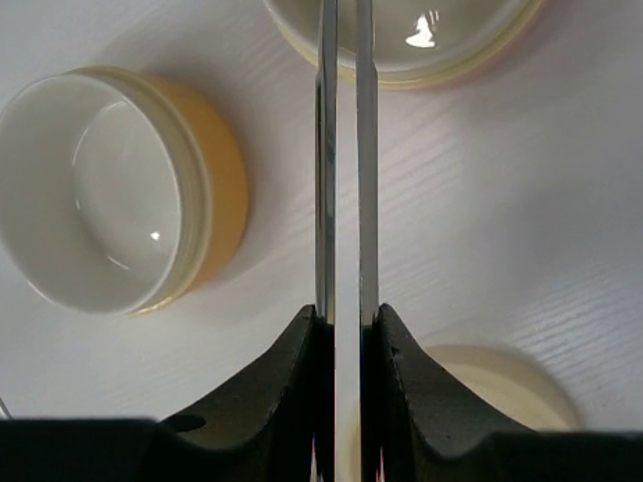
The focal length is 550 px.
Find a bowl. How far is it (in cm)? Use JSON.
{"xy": [118, 177], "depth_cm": 28.4}
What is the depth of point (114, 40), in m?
0.281
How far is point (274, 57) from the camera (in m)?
0.255
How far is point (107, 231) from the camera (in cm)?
29.1
